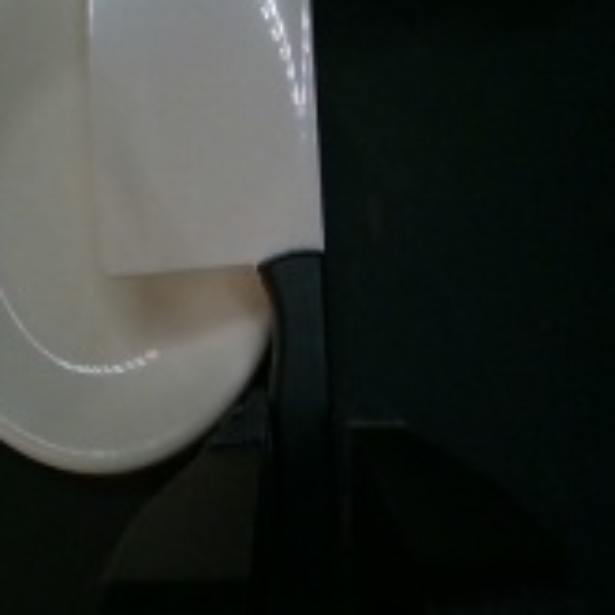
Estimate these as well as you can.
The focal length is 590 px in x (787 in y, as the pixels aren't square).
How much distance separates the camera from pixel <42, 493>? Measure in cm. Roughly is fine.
Around 15 cm

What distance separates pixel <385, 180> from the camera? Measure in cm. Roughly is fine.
Around 16 cm

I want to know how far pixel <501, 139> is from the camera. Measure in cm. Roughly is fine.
Around 17 cm

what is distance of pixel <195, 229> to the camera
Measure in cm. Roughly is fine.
Around 13 cm

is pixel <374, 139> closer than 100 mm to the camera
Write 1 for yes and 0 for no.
0

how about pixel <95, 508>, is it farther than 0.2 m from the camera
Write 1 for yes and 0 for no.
0

